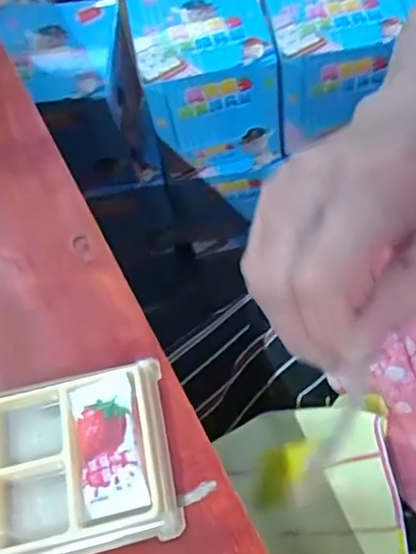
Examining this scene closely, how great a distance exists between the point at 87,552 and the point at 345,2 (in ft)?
2.040

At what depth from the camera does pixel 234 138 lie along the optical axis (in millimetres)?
706

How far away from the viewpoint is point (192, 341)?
0.484 metres

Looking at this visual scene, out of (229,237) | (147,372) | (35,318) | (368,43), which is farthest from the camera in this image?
(229,237)

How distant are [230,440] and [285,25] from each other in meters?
0.454

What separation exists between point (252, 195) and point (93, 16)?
273 mm

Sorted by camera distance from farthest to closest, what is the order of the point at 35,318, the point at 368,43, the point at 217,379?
the point at 368,43 → the point at 217,379 → the point at 35,318

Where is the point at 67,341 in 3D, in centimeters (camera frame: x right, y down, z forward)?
(-6.9, 3.3, 29.7)

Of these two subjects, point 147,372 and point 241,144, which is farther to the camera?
point 241,144

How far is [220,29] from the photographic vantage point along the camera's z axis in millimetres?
648

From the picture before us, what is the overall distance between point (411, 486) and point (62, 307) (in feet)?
0.756

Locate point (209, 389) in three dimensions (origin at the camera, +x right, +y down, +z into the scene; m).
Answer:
(0.002, 0.090, 0.456)

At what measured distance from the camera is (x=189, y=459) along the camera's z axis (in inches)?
10.05

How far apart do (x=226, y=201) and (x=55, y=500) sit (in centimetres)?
55.7

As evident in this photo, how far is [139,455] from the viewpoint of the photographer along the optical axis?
25.1cm

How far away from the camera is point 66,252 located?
32.5cm

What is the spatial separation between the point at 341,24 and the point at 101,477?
0.562m

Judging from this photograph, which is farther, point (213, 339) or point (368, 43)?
point (368, 43)

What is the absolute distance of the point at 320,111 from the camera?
26.82 inches

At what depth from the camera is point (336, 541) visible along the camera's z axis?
311 millimetres

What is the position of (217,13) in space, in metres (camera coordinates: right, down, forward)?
(0.013, -0.286, 0.665)

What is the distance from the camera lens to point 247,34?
643 mm
